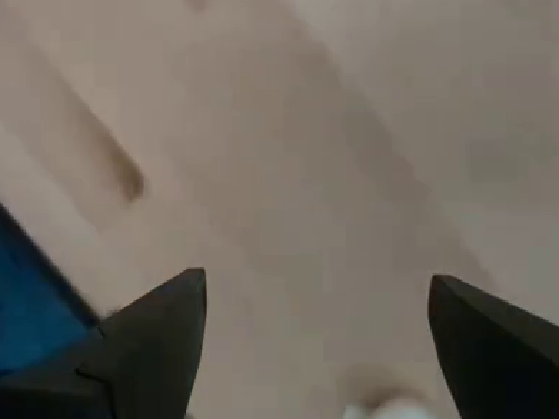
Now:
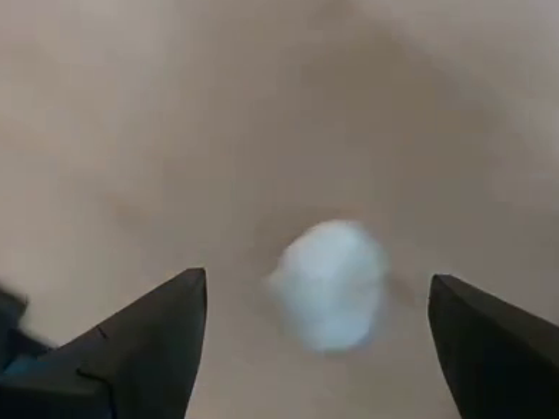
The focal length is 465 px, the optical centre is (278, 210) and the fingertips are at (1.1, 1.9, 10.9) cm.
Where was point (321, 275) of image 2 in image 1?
out of view
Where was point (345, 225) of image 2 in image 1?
[417, 403]
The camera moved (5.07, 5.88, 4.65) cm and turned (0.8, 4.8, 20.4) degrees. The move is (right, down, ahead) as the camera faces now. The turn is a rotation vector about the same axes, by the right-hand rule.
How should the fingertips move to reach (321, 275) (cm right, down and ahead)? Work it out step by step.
Same point in image 1: out of view, so can't triangulate
Depth ≈ 14.2 cm
Right of the camera = (x - centre x) · depth / focal length = (321 - 278) · 14.2 / 465 = 1.3 cm
Down from the camera = (y - centre y) · depth / focal length = (275 - 210) · 14.2 / 465 = 2.0 cm
From the fingertips = (right, down, depth) - fingertips = (1.3, 2.0, 14.2) - (1.1, 1.9, 10.9) = (0.2, 0.1, 3.3) cm
If I closed now, would that point be between the fingertips? no
